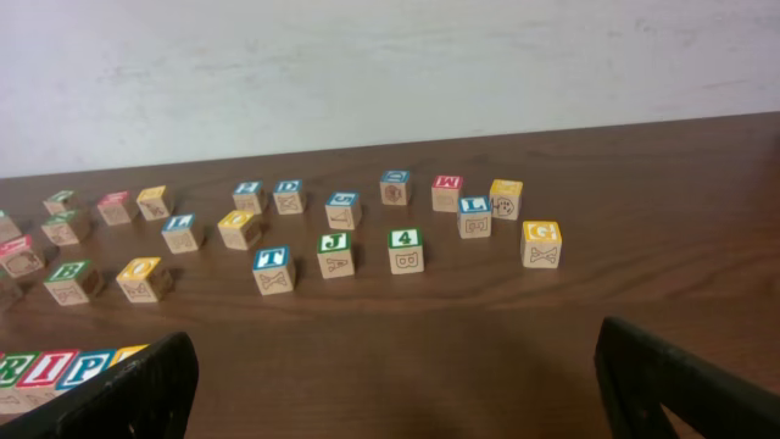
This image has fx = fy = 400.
The width across the small wooden cube at 542,239 works out to 33 millimeters.
The small wooden cube at 542,239 lies at roughly 338 millimeters from the camera.
